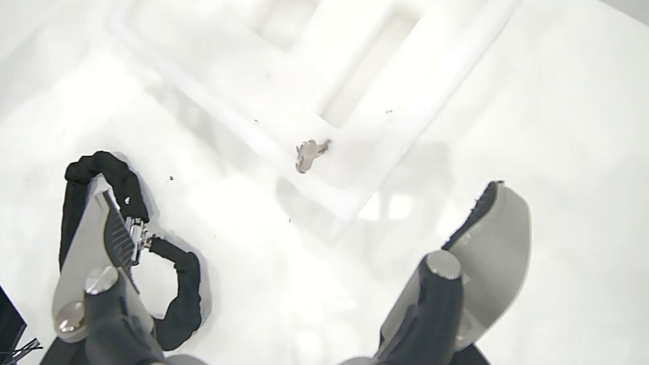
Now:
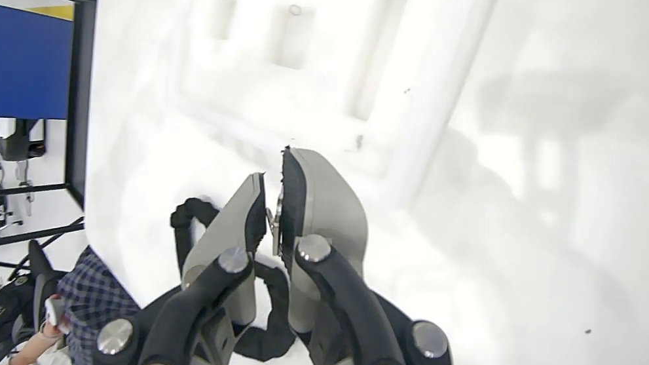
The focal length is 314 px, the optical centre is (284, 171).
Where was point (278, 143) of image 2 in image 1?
[236, 120]
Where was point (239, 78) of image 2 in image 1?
[210, 36]
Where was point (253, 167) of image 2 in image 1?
[189, 138]
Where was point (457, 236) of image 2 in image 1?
[388, 256]
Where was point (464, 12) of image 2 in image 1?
[463, 58]
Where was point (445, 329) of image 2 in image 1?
[353, 341]
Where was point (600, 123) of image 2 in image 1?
[530, 189]
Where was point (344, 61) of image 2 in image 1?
[335, 61]
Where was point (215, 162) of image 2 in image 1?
[145, 118]
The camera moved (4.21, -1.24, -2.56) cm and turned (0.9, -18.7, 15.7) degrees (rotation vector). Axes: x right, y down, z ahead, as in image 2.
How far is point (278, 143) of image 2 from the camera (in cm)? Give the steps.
Same point in image 1: (236, 120)
Lens distortion: small
Without the rotation = (236, 120) rotated by (-0.9, 18.7, -15.7) degrees = (327, 126)
Disparity in x = 327 − 278 = 49 px
Pixels from centre = 327 − 284 = 43 px
Depth = (focal length × move right − pixels from centre × move ahead) / disparity = (314 × 4.21 − 43 × (-2.56)) / 49 = (1321.94 − (-110.08)) / 49 = 1432.02 / 49 = 29.2 cm
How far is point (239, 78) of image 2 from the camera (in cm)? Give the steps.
Same point in image 1: (210, 36)
Lens distortion: small
Without the rotation = (210, 36) rotated by (-0.9, 18.7, -15.7) degrees = (281, 57)
Disparity in x = 281 − 239 = 42 px
Pixels from centre = 281 − 284 = -3 px
Depth = (focal length × move right − pixels from centre × move ahead) / disparity = (314 × 4.21 − (-3) × (-2.56)) / 42 = (1321.94 − 7.68) / 42 = 1314.26 / 42 = 31.3 cm
